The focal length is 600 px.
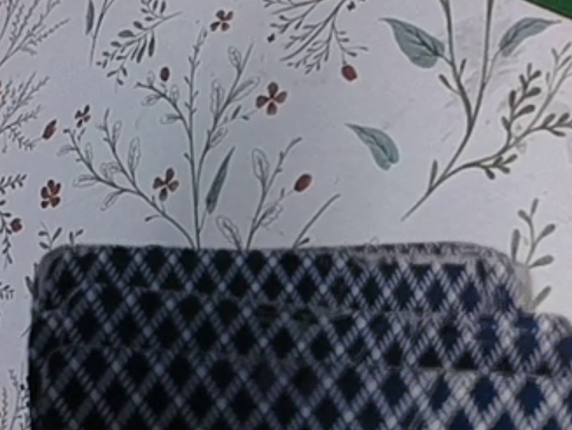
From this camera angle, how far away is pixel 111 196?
283mm

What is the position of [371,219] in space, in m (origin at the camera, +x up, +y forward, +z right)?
(-0.002, 0.222, 0.032)

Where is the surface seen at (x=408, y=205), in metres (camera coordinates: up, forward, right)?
(0.004, 0.217, 0.045)

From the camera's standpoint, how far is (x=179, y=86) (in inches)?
10.96

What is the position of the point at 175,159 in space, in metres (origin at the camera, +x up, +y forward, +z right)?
(0.025, 0.270, -0.050)

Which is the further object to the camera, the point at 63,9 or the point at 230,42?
the point at 63,9

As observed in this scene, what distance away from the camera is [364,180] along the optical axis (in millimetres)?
227

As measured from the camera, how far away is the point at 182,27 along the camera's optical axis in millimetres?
286

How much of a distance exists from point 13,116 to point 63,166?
6.7 cm

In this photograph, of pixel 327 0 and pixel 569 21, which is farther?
pixel 327 0

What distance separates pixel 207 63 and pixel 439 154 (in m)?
0.12

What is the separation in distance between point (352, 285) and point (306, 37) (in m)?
0.21

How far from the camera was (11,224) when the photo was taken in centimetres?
31.4

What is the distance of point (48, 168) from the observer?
309 millimetres

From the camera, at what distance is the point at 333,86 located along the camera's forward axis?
0.24 metres

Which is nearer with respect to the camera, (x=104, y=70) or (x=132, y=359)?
(x=132, y=359)

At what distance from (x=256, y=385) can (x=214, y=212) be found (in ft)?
0.67

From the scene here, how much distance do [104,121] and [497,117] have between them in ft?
0.64

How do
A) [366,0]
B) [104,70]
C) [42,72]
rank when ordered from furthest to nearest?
[42,72] > [104,70] > [366,0]

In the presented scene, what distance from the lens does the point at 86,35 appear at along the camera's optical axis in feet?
1.05

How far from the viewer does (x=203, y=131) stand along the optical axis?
26.6 cm

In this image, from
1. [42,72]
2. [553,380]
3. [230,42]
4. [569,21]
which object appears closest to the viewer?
[553,380]

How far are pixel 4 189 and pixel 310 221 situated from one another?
19.8 centimetres
